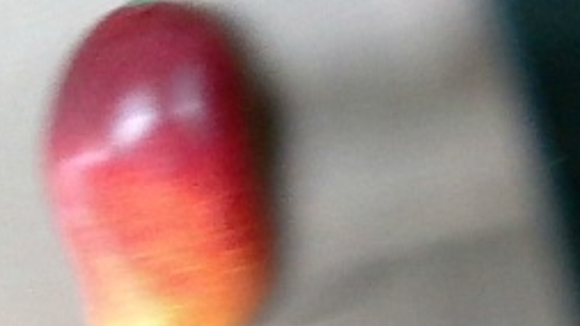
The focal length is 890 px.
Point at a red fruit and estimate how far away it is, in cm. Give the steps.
Location: (152, 154)
Endpoints: (54, 204), (260, 173)
Size in pixels = √((260 − 54)² + (204 − 173)²) = 208 px
Actual size ≈ 6.0 cm
Distance = focal length × actual size / size in pixels = 890 × 6.0 / 208 = 25.7 cm
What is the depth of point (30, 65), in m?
0.297
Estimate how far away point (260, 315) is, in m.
0.321
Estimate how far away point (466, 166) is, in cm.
30.6
